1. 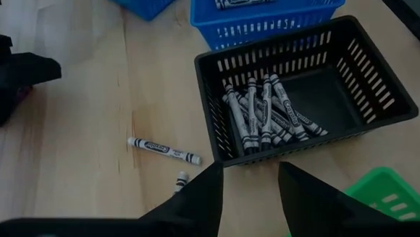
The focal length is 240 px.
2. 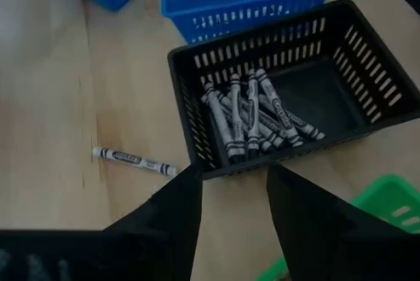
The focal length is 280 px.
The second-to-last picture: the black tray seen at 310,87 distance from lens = 251mm
